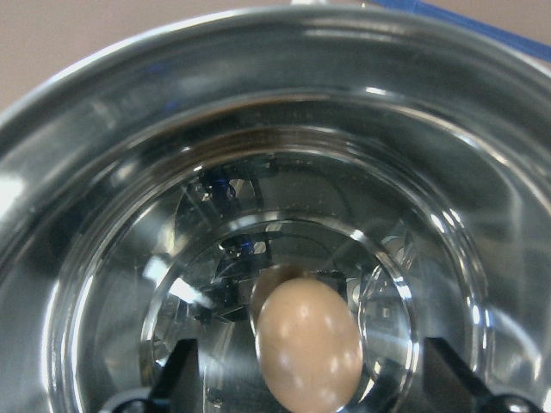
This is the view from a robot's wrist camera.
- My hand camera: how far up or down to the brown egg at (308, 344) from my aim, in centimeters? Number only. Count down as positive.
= -0.8
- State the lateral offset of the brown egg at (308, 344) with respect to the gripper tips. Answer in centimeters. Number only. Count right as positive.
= -0.1
